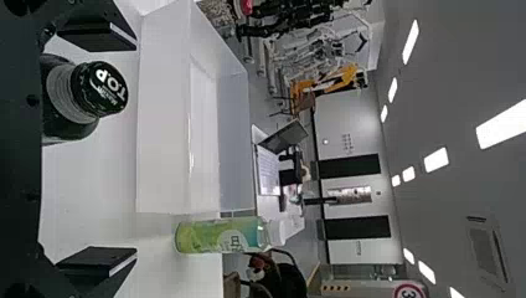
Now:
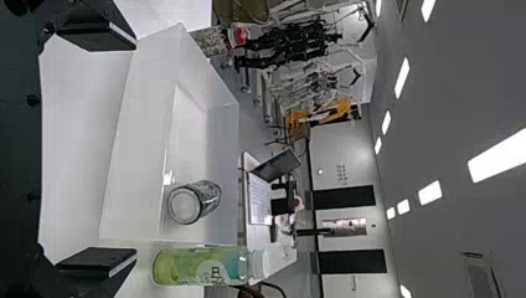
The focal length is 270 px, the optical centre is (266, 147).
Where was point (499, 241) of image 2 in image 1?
[503, 205]
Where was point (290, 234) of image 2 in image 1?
[298, 203]
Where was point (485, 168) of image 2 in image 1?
[493, 135]
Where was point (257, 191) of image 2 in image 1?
[265, 163]
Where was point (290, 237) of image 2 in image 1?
[298, 207]
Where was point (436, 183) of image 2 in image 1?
[442, 150]
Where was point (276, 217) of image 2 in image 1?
[284, 188]
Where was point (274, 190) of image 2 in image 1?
[282, 161]
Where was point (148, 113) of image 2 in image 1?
[162, 90]
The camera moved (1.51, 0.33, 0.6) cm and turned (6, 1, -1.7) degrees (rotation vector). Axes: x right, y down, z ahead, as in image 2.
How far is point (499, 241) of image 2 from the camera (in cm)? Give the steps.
Same point in image 1: (503, 205)
Lens distortion: small
With the camera's turn undone = (503, 205) rotated by (-6, -1, 1.7) degrees = (499, 241)
Disparity in x = 499 - 499 = 0 px, too small to triangulate
Depth by eye ~ 272.8 cm
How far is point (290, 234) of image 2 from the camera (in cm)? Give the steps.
Same point in image 1: (298, 203)
Lens distortion: small
With the camera's turn undone = (298, 203) rotated by (-6, -1, 1.7) degrees = (292, 234)
Disparity in x = 292 - 290 = 2 px, too small to triangulate
Depth by eye ~ 198.2 cm
